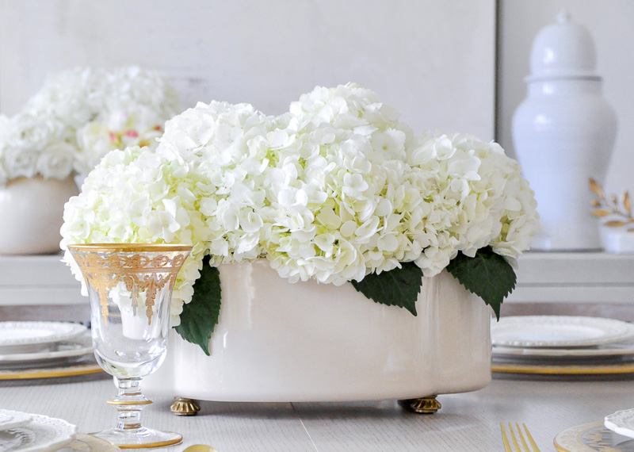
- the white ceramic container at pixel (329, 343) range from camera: 110.7 cm
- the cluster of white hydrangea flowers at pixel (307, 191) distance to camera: 104.6 cm
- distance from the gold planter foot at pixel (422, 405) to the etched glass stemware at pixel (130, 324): 30.7 cm
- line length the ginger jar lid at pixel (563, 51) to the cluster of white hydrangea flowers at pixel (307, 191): 164.8 cm
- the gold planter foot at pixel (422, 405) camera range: 114.0 cm
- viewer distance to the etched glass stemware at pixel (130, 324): 101.2 cm
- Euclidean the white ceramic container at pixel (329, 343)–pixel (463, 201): 18.5 cm
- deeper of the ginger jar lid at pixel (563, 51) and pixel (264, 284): the ginger jar lid at pixel (563, 51)
